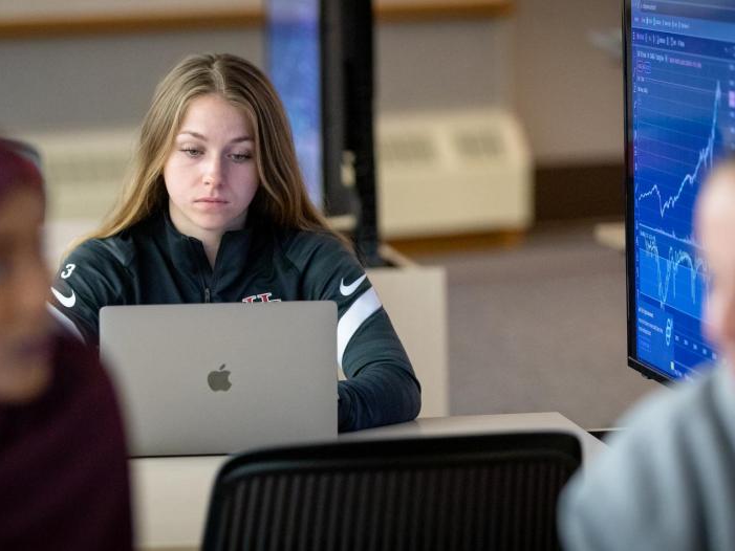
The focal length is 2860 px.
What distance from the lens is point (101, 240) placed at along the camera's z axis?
16.7ft

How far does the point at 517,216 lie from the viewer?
14.4m

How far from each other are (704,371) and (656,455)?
1.10 meters

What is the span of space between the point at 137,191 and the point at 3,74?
8.39 m

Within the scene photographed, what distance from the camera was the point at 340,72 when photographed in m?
7.61

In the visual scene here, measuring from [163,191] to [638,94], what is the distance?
1.56m

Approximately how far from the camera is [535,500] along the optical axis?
3.11 meters

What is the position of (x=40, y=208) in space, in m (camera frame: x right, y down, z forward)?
(-0.28, -0.06, 2.48)

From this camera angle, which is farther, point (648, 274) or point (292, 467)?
point (648, 274)

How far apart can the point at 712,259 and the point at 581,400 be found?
23.1 feet

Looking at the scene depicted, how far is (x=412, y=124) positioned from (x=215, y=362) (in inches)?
413

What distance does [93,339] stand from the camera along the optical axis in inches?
193

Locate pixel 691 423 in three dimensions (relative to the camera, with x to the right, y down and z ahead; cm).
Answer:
(28, 13, 247)

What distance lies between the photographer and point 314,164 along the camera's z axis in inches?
288

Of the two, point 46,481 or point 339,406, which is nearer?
point 46,481

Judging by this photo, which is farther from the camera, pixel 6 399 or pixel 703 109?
pixel 703 109

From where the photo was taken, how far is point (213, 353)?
12.8 ft

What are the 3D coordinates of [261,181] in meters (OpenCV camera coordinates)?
(-0.19, -0.17, 5.06)

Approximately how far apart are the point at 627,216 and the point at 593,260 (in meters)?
9.77

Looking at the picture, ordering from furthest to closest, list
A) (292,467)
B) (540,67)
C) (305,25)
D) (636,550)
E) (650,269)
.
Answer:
(540,67) > (305,25) > (650,269) > (292,467) > (636,550)

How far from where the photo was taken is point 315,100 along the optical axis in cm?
712

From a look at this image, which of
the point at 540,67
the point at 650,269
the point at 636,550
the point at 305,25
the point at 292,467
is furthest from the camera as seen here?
the point at 540,67

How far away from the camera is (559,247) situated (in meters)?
14.4
